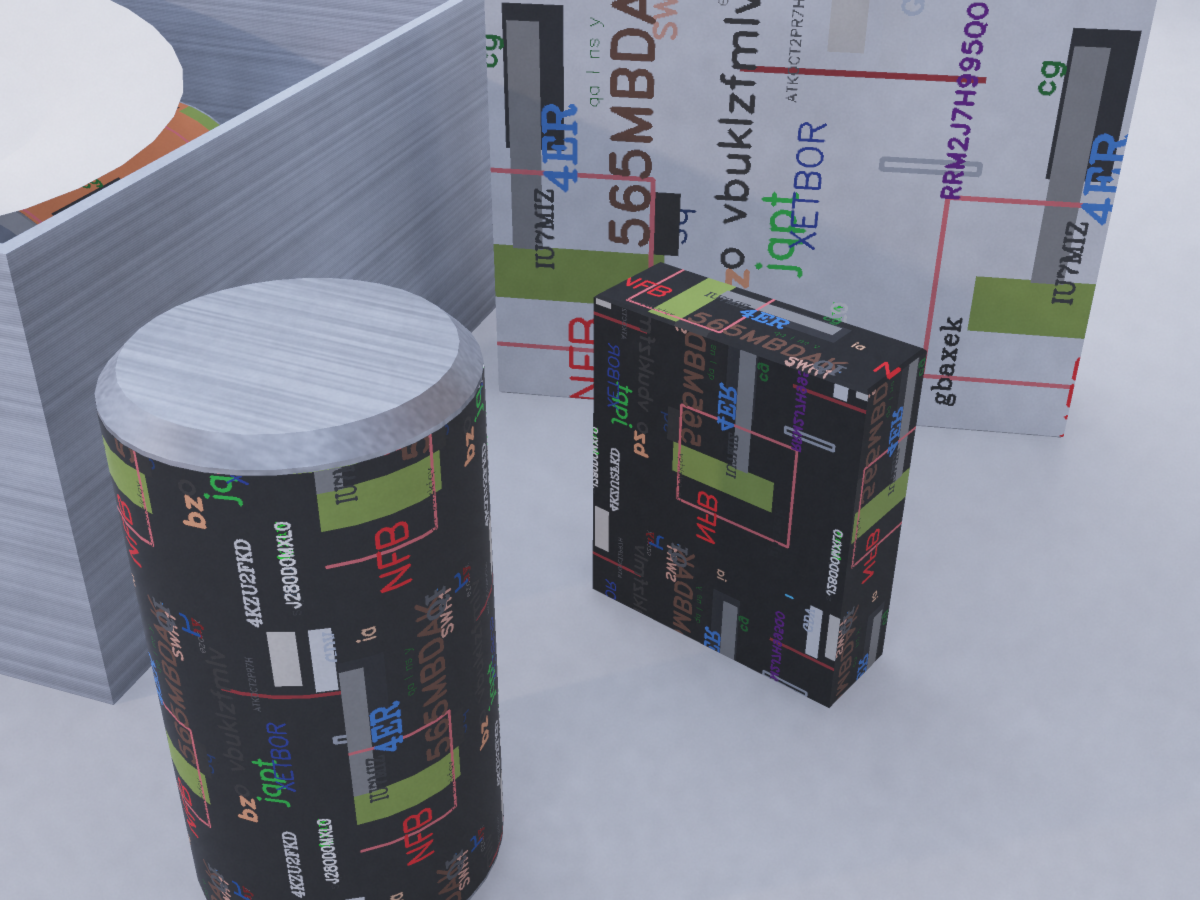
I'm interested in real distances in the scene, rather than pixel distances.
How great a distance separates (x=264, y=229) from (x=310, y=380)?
0.151 meters

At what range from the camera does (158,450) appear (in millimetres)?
214

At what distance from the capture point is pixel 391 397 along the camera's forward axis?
0.222m

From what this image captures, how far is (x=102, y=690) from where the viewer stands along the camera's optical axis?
33.6cm

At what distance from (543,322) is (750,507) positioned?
0.151 m

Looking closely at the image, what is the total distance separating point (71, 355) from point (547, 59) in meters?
0.177

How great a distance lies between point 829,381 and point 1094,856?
0.389 feet

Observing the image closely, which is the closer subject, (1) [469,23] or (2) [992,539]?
(2) [992,539]

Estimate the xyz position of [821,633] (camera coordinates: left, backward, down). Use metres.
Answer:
(-0.053, -0.328, 0.044)

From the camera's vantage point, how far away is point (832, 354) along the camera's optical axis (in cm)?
30.5

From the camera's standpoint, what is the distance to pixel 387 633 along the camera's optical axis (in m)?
0.234

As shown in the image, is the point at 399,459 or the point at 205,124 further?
the point at 205,124

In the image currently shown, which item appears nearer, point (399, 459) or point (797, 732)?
point (399, 459)

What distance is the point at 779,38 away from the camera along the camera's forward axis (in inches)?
15.58

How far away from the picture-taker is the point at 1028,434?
1.477ft

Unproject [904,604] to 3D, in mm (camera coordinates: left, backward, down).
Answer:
(-83, -374, 42)

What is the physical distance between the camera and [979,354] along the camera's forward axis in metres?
0.438
